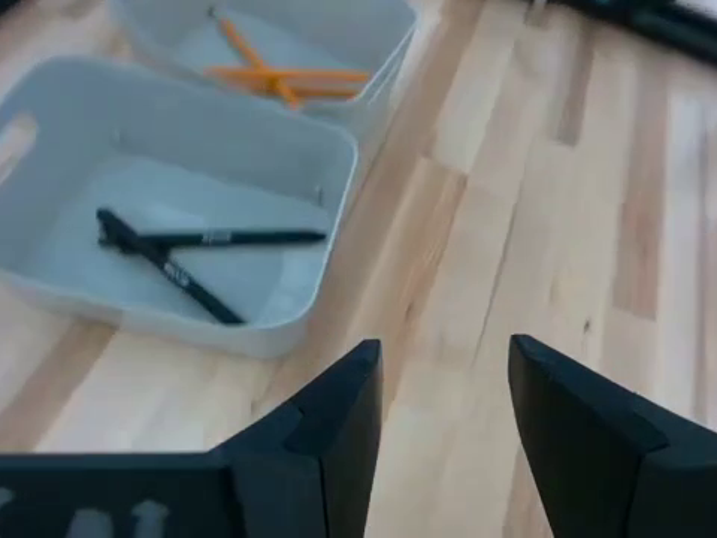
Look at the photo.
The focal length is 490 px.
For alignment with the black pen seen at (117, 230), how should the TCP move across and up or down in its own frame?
18.9 cm to the left, then 2.3 cm down

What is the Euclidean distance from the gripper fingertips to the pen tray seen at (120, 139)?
32.8 cm

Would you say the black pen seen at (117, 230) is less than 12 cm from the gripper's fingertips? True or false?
false

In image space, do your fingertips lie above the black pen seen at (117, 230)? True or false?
false

